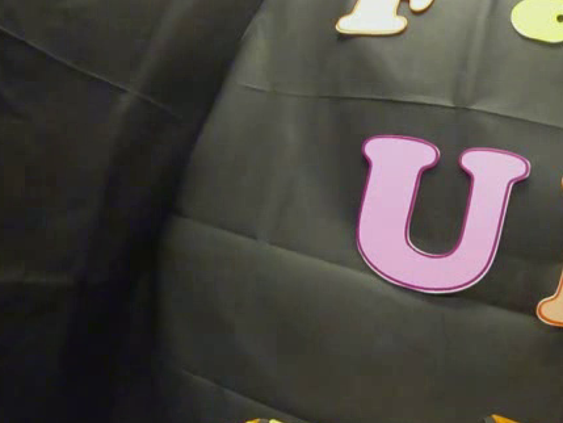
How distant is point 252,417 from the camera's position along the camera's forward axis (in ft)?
2.484

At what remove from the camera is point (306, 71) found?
0.928 metres

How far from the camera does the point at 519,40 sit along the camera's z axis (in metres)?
0.650

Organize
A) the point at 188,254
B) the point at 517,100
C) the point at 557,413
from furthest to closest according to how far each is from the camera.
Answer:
the point at 188,254, the point at 517,100, the point at 557,413

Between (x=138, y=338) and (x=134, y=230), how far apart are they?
274 millimetres

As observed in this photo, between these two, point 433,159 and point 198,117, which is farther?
point 198,117

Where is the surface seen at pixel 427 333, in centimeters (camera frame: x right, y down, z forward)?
(23.4, 23.1, 63.0)

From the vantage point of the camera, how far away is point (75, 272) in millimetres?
710

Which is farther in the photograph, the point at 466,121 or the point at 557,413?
the point at 466,121

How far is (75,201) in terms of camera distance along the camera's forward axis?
0.692m

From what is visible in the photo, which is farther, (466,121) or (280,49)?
(280,49)

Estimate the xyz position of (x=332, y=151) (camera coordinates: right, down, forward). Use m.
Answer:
(0.099, -0.135, 0.816)

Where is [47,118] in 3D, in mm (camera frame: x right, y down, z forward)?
(-397, -170, 599)

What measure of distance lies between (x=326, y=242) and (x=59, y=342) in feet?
1.830

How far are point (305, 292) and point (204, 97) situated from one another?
58.4 centimetres

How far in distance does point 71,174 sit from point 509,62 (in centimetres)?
83.1

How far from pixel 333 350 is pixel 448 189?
15.05 inches

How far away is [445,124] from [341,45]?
363 millimetres

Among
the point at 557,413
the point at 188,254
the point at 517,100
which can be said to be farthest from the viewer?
the point at 188,254

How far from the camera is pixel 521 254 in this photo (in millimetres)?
575

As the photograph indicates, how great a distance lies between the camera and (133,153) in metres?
0.810

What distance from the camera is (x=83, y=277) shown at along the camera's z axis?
28.76 inches

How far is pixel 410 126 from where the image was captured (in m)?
0.742
